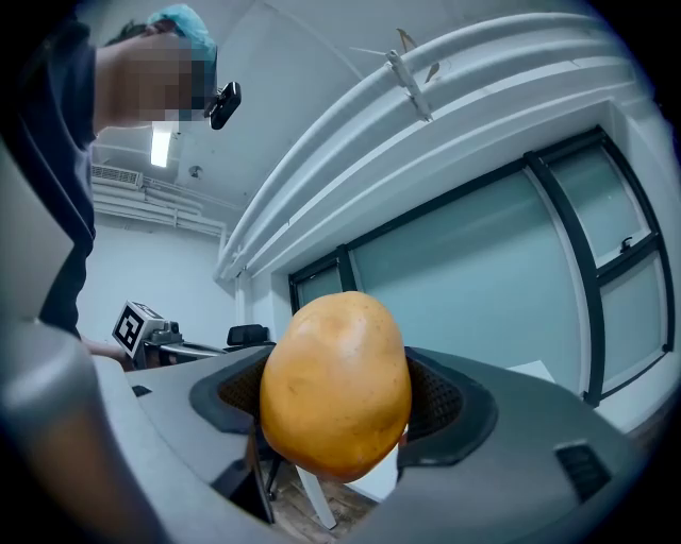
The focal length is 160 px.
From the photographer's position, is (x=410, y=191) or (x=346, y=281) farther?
(x=346, y=281)

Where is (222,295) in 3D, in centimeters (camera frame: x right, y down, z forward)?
(-197.9, 45.1, 235.4)

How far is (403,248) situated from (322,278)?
39.15 inches

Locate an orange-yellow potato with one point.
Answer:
(334, 387)

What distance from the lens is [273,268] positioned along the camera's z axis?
6.559ft

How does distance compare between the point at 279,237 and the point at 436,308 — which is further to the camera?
the point at 279,237

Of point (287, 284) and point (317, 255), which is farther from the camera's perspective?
point (287, 284)

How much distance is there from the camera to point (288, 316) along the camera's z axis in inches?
80.12

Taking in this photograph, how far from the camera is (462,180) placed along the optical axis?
88.8 centimetres

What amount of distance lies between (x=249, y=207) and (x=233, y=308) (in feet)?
6.59

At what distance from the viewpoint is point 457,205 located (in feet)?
3.33

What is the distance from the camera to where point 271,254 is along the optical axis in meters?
2.01

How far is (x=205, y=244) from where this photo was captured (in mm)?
2335

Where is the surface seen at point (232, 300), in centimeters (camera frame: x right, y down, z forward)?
(-185.5, 53.4, 245.4)

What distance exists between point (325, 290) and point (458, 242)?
55.18 inches

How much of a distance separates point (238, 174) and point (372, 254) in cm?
240.2

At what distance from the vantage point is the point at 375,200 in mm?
1092

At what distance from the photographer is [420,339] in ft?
3.63
